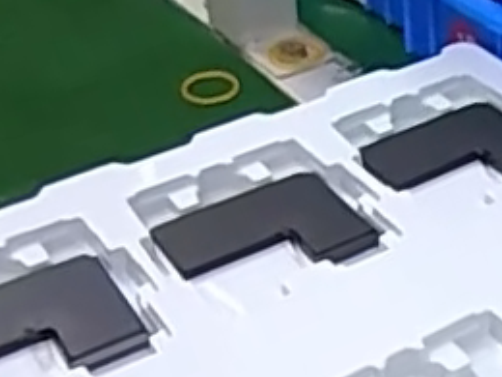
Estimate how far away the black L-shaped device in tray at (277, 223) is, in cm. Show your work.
Edge pixels: (151, 237), (359, 214)
Physical span ~ 8.7 cm
Span in the image = sqrt((359 - 151)**2 + (237 - 214)**2) = 209 px
Focal length ~ 1090 px
Distance = focal length * physical span / span in the image = 1090 * 8.7 / 209 = 45.4 cm
